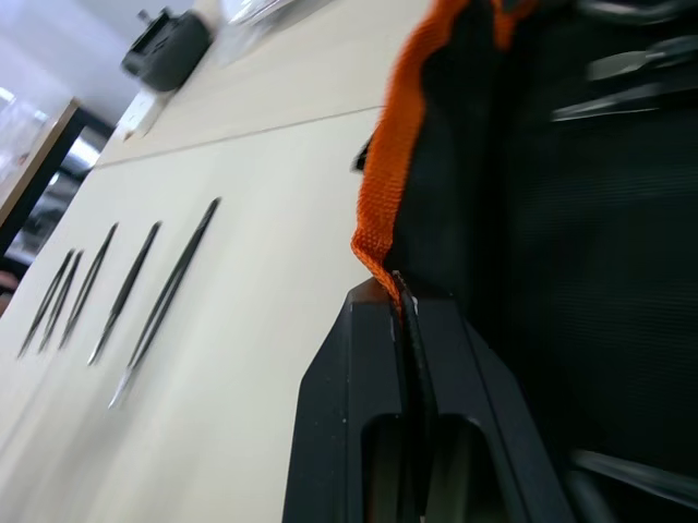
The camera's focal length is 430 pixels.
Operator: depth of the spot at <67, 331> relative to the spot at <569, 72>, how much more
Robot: 0.213m
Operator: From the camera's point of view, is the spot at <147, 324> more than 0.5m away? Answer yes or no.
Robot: No
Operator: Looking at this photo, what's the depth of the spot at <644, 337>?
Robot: 0.090m
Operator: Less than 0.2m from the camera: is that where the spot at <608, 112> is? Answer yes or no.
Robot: Yes
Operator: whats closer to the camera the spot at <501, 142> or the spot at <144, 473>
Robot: The spot at <501, 142>
